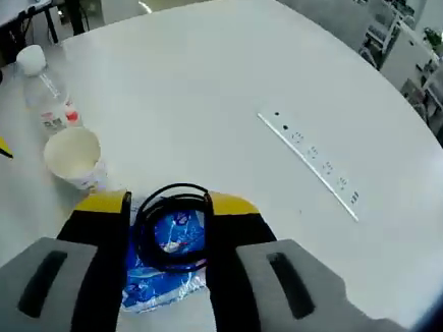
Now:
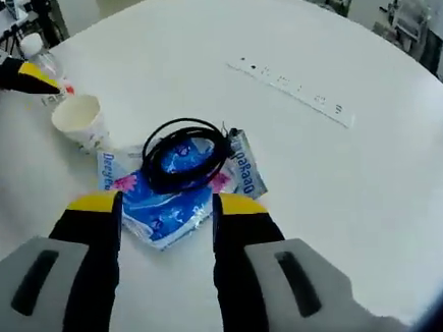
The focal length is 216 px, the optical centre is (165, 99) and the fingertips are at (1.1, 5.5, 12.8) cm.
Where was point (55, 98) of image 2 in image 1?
[54, 122]
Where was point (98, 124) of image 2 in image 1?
[94, 173]
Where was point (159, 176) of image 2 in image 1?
[148, 247]
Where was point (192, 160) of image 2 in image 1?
[189, 233]
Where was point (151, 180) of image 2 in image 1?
[140, 249]
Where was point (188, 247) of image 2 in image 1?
[167, 317]
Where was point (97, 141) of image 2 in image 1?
[91, 185]
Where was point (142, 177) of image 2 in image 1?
[132, 241]
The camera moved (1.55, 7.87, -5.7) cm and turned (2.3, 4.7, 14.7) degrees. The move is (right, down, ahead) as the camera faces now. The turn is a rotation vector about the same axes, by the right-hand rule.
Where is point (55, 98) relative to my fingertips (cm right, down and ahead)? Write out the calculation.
In image 1: (54, 122)
Lens distortion: too large to triangulate
Depth by eye ≈ 29.1 cm
Right of the camera ≈ -16.3 cm
Down from the camera ≈ -0.1 cm
From the fingertips = (right, down, depth) - fingertips = (-16.3, -0.1, 29.1) - (1.1, 5.5, 12.8) = (-17.4, -5.6, 16.3) cm
Between the fingers? no
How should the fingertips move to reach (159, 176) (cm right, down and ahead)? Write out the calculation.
In image 1: (148, 247)
Lens distortion: too large to triangulate
Depth by eye ≈ 23.9 cm
Right of the camera ≈ -0.7 cm
Down from the camera ≈ 9.0 cm
From the fingertips = (right, down, depth) - fingertips = (-0.7, 9.0, 23.9) - (1.1, 5.5, 12.8) = (-1.8, 3.5, 11.1) cm
Between the fingers? no
